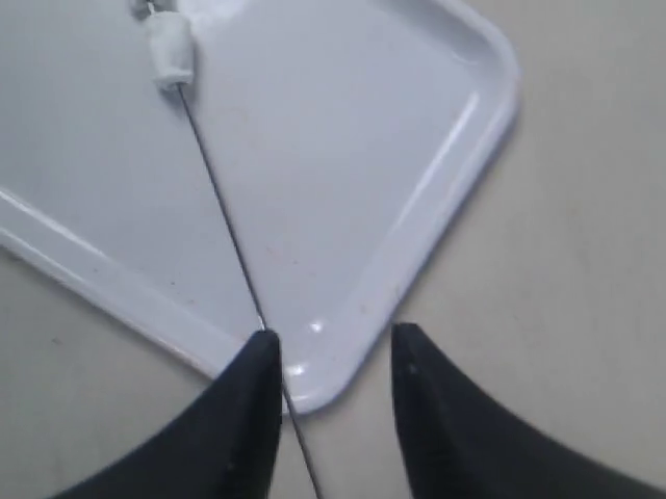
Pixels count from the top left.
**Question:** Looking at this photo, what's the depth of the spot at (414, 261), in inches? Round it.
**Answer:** 9

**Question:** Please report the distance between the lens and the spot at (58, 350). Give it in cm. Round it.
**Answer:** 22

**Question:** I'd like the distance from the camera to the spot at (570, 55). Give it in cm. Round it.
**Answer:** 25

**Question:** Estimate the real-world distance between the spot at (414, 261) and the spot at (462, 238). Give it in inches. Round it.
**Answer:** 1

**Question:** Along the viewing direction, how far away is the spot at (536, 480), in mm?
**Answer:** 60

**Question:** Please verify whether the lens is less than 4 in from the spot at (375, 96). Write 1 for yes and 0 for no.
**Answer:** 0

